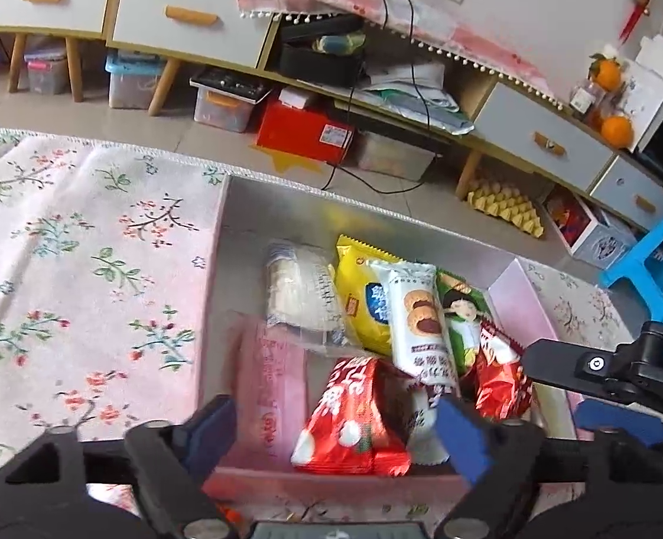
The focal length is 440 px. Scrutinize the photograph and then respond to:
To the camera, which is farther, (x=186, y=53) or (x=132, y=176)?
(x=186, y=53)

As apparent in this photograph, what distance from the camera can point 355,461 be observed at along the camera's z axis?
0.139 meters

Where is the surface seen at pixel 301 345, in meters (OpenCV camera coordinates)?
(-0.013, 0.031, 0.181)

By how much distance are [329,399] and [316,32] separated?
721mm

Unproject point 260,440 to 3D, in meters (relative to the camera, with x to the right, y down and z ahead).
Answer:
(-0.025, 0.060, 0.146)

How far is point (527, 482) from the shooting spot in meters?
0.070

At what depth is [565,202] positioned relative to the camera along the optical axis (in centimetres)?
111.1

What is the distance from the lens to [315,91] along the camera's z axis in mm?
791

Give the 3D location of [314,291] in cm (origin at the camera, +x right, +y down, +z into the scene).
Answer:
(-0.8, 1.0, 20.1)

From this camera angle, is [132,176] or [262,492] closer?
[262,492]

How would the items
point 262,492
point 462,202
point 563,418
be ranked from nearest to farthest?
point 262,492
point 563,418
point 462,202

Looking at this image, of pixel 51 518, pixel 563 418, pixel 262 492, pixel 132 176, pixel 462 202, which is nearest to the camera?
pixel 51 518

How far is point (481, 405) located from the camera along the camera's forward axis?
17.7cm

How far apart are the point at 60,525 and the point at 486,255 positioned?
286 mm

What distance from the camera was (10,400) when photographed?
136 millimetres

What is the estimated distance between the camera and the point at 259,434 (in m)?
0.148

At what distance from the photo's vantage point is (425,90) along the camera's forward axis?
0.810 meters

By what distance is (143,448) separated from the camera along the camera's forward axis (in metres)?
0.080

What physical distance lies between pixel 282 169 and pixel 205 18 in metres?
0.334

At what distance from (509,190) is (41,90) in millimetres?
1154

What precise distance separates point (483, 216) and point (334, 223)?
84.7 cm

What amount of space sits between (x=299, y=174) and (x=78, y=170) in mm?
635

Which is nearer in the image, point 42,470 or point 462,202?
point 42,470
